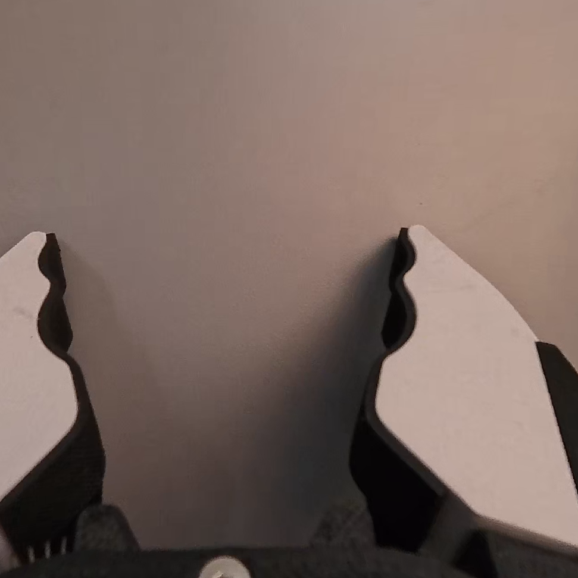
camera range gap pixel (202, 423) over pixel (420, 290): 1.2 inches
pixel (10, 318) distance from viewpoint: 3.4 inches
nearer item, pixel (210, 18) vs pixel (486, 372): Pixel (486, 372)
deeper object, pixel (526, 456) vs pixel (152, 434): Pixel (152, 434)
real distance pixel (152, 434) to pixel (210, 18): 5.2 inches
